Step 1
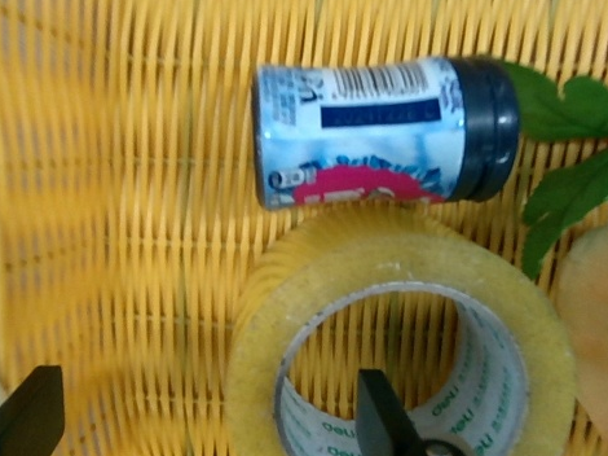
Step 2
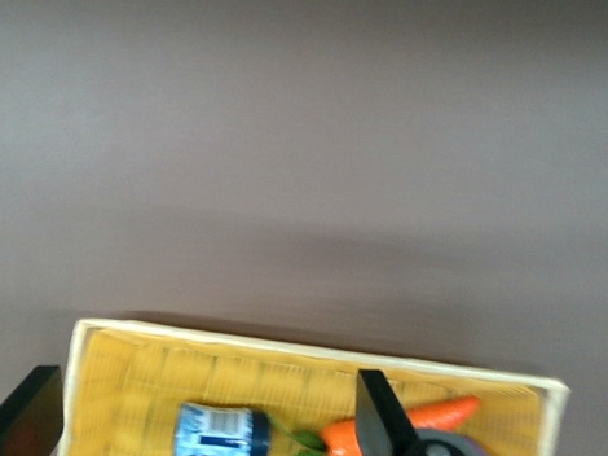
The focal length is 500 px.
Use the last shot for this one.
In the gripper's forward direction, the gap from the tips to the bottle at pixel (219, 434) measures 22.8 cm.
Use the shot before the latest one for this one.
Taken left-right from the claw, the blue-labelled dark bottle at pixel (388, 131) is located 5.2 cm to the right.
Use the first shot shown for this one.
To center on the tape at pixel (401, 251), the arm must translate right.
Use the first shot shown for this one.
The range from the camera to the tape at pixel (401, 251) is 15.2 cm.
